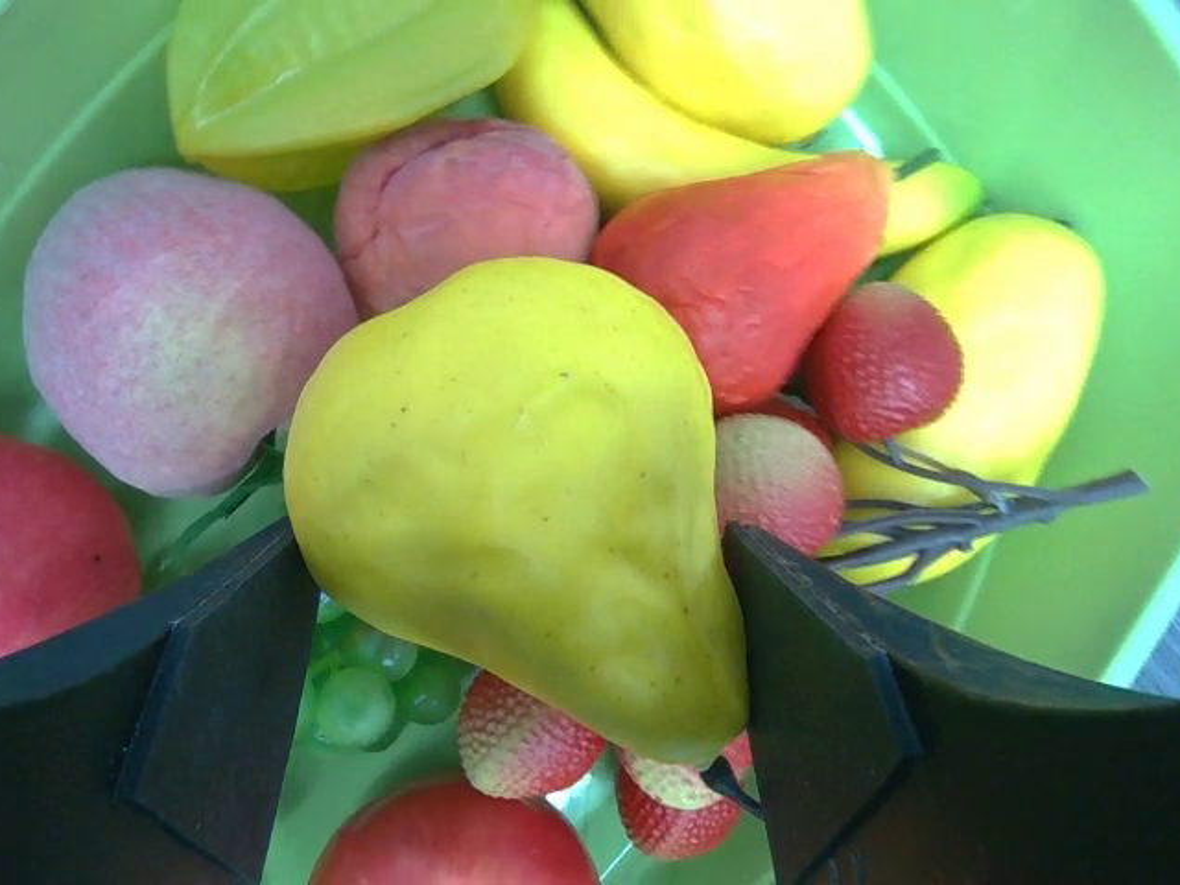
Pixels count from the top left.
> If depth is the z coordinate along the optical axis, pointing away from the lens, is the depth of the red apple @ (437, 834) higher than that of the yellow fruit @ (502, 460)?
yes
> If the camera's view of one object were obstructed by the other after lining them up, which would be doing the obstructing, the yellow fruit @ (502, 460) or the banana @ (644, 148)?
the yellow fruit
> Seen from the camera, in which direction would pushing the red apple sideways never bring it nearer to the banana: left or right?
left
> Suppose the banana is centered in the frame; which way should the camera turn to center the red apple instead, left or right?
left
